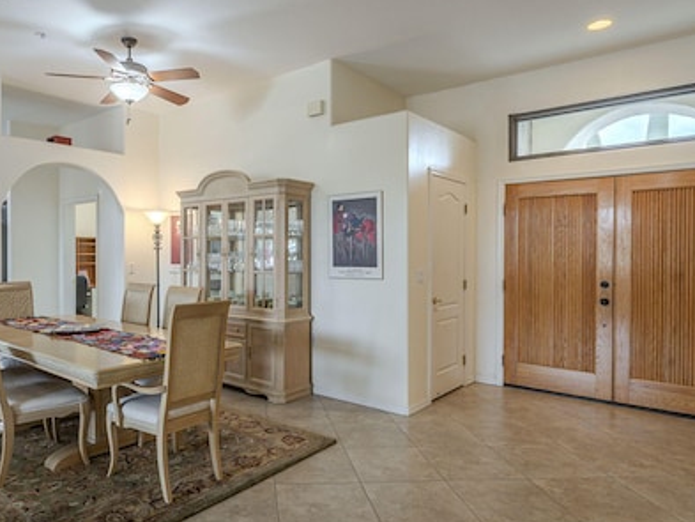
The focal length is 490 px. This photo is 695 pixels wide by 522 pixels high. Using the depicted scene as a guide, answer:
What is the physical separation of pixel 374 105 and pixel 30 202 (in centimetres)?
516

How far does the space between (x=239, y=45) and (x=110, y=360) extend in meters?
2.81

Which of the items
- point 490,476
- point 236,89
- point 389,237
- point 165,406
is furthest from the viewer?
point 236,89

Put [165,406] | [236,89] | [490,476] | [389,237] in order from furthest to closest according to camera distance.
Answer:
[236,89], [389,237], [490,476], [165,406]

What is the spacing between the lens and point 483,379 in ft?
17.7

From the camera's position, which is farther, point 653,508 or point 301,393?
point 301,393

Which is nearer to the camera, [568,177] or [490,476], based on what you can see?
[490,476]

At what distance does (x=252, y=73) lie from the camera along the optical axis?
15.4ft

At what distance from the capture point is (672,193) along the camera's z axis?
4.51 m

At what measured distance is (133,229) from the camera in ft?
18.7

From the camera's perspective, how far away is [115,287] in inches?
228

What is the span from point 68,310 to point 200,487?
517cm

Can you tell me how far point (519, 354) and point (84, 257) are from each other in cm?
674

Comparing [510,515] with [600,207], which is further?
[600,207]

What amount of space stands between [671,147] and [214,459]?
435cm

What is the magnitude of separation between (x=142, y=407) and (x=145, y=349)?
1.28 ft

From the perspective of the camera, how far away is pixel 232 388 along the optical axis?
482 cm

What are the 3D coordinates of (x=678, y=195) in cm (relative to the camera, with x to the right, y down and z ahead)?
(264, -55, 449)

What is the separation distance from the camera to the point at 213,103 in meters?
5.31

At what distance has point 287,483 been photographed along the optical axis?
2905mm

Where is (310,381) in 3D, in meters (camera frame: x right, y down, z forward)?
(-0.40, 1.15, 4.72)

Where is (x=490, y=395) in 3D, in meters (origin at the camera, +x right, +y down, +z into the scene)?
(1.29, 1.26, 4.94)

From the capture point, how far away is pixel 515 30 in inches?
161
